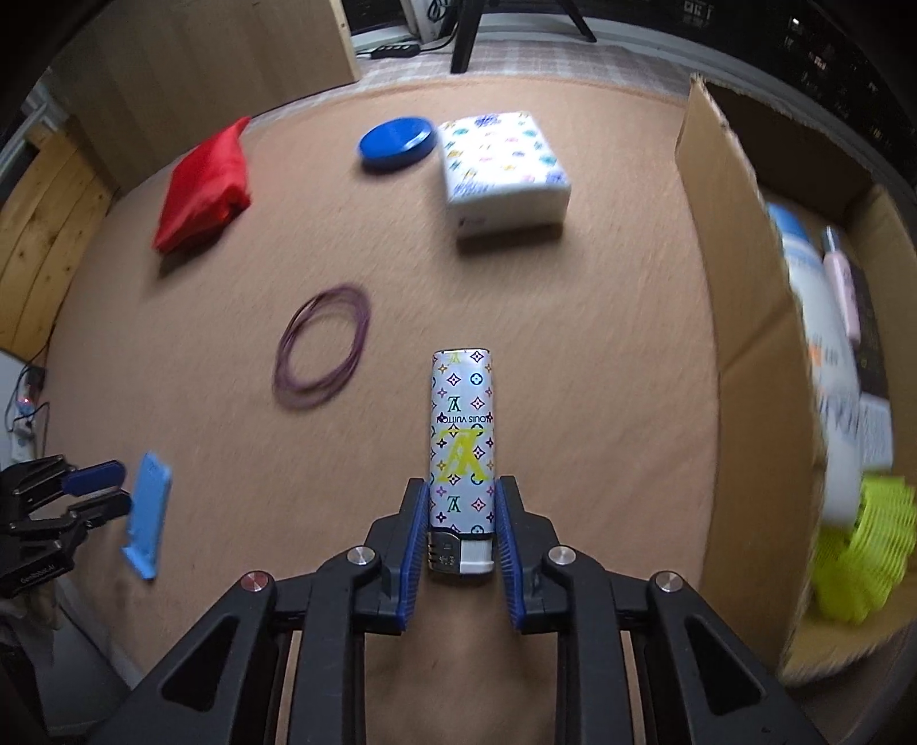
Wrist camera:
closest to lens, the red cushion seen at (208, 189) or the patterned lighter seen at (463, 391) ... patterned lighter
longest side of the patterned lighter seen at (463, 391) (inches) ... 3.1
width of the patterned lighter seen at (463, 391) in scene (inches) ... 0.8
